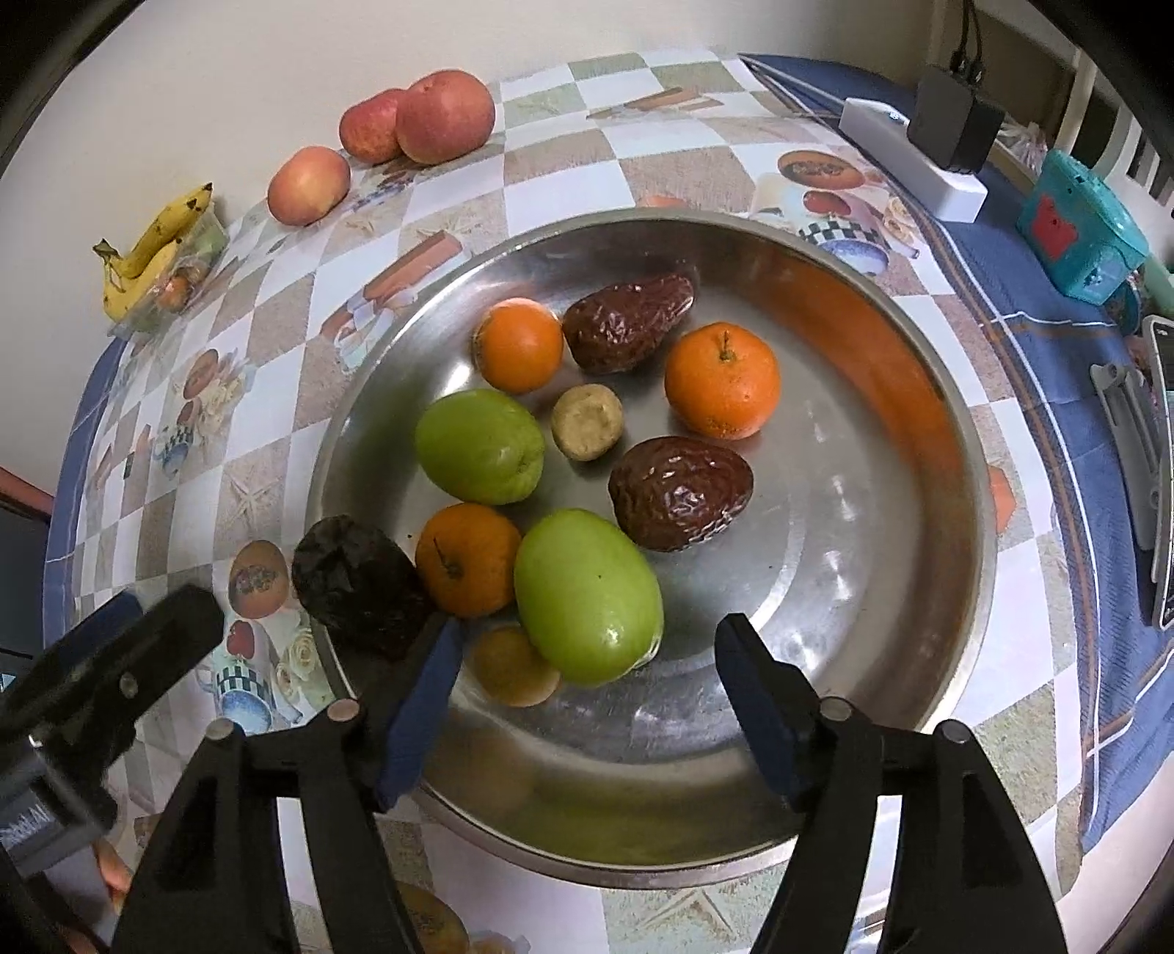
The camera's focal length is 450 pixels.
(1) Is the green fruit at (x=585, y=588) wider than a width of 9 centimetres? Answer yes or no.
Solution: no
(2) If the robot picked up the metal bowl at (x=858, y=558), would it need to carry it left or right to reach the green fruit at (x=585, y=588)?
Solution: left
